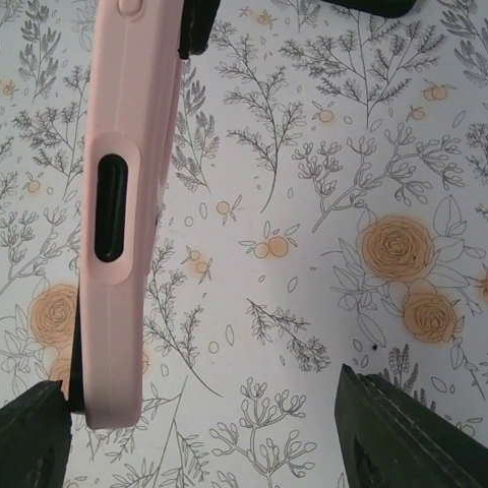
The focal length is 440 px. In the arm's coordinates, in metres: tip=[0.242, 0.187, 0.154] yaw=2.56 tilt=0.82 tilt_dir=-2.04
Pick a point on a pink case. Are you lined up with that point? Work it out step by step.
Pink case: pixel (136, 66)
Going straight down, the gripper lands at: (250, 412)
Error right in the picture ≈ -0.006 m
Error up in the picture ≈ 0.051 m
Picture right, in the arm's axes = (cos(yaw), sin(yaw)) = (cos(2.56), sin(2.56)) = (-0.836, 0.549)
Picture up, in the arm's axes = (-sin(yaw), cos(yaw)) = (-0.549, -0.836)
Move = error right · picture right + error up · picture up = -0.006 · (-0.836, 0.549) + 0.051 · (-0.549, -0.836) = (-0.023, -0.046) m
New position = tip + move = (0.242, 0.187) + (-0.023, -0.046) = (0.219, 0.141) m
Length of the move = √((-0.023)² + (-0.046)²) = 0.051 m
Lined up (within 0.02 m)? 0.051 ≥ 0.02, so no
